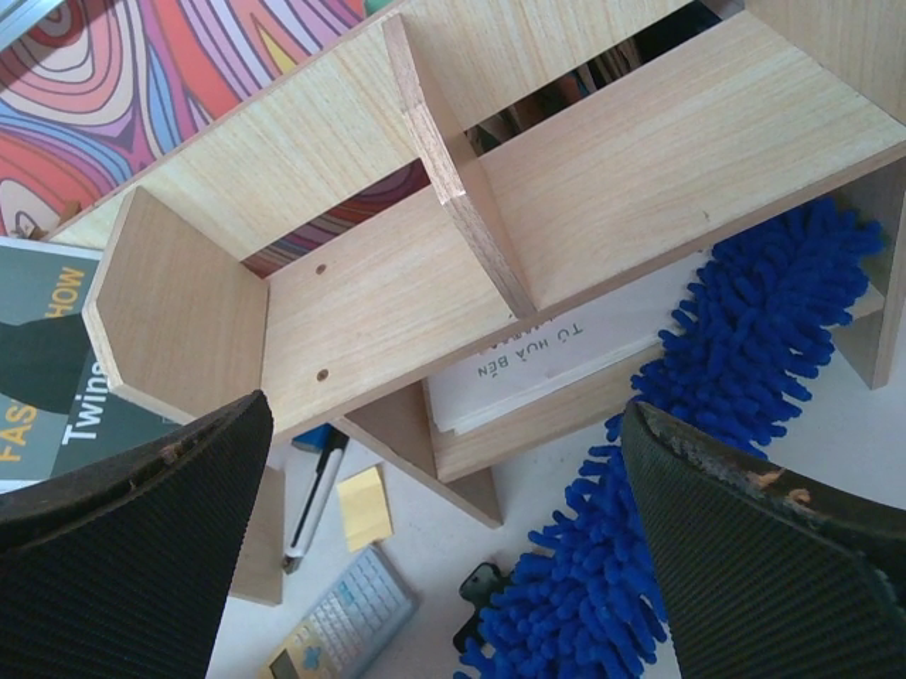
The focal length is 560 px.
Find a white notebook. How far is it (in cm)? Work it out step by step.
Position in the image: (524, 368)
Edge pixels: (432, 411), (686, 293)
Size in pixels = √((686 - 432)² + (411 - 293)²) = 280 px
Physical size ≈ 20.0 cm
Depth = focal length × physical size / size in pixels = 560 × 20.0 / 280 = 40.0 cm
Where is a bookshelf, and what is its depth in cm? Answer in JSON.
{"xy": [756, 119], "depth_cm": 28.6}
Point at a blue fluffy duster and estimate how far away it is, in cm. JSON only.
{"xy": [581, 611], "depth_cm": 28.9}
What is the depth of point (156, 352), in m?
0.30
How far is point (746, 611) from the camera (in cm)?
8.7
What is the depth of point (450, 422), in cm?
42.1
